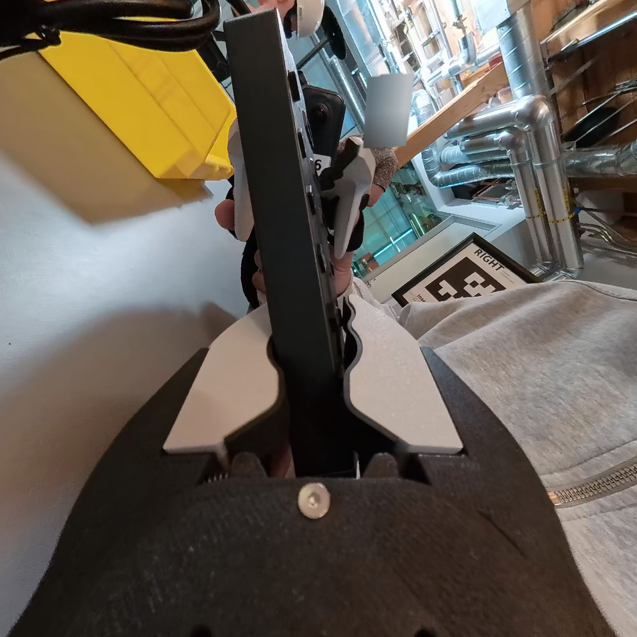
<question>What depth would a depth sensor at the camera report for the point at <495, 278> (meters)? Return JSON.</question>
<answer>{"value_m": 0.759}</answer>
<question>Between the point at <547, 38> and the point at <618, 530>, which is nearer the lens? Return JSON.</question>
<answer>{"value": "point at <618, 530>"}</answer>
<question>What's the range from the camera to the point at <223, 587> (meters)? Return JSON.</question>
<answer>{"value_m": 0.040}</answer>
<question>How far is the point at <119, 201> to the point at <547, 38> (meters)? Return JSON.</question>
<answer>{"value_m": 3.466}</answer>
